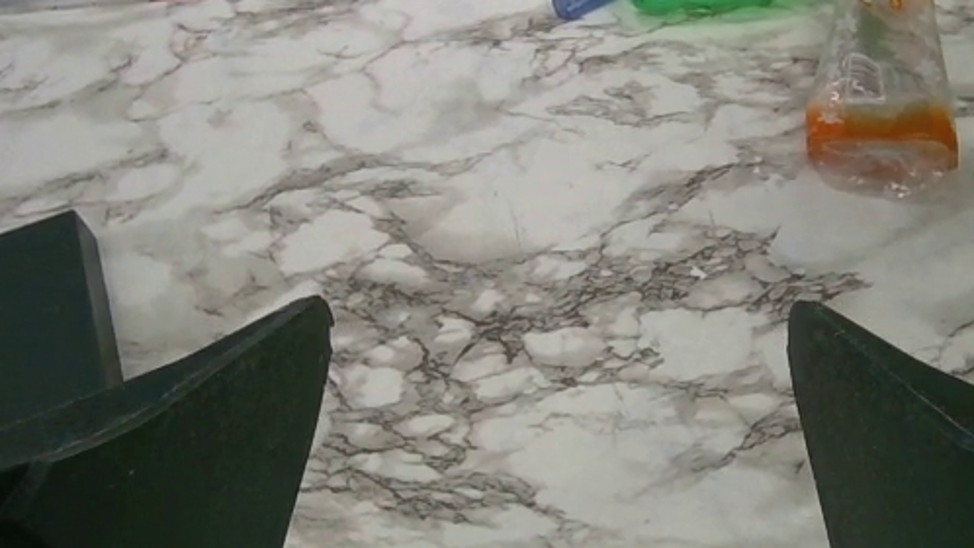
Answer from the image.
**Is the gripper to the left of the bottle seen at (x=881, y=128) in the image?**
yes

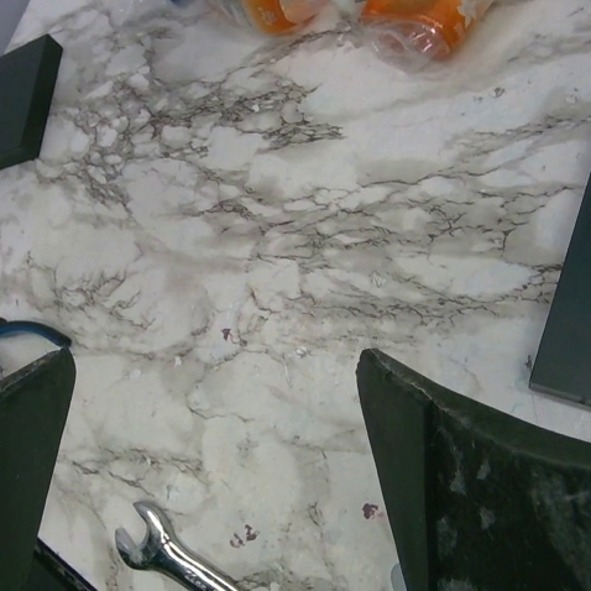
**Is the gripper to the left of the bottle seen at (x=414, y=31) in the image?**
yes

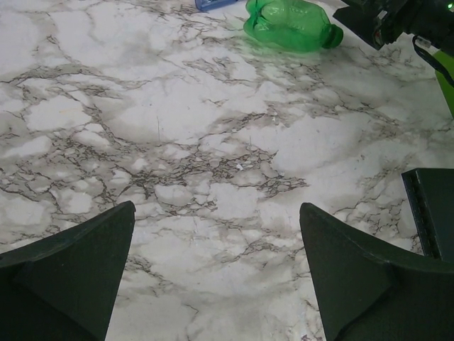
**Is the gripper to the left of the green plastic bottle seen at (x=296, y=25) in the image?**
yes

